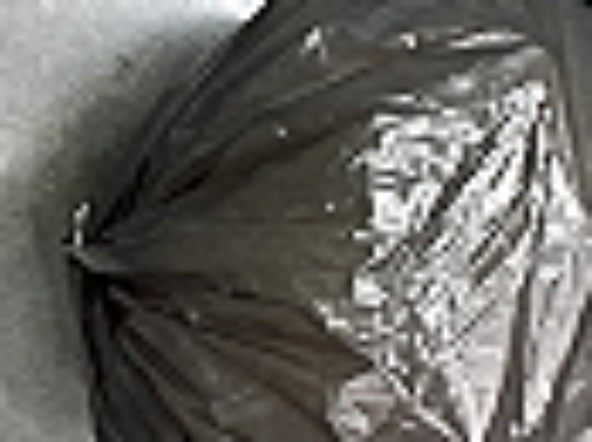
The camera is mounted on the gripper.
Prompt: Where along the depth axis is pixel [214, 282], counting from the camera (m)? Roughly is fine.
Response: 0.19 metres

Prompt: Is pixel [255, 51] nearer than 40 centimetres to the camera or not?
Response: yes

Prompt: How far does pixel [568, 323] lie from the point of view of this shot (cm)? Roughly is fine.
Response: 21 centimetres

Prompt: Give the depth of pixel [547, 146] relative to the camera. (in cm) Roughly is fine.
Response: 21 centimetres

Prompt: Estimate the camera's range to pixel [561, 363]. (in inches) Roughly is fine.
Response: 8 inches

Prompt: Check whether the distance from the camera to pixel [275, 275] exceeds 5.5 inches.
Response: yes

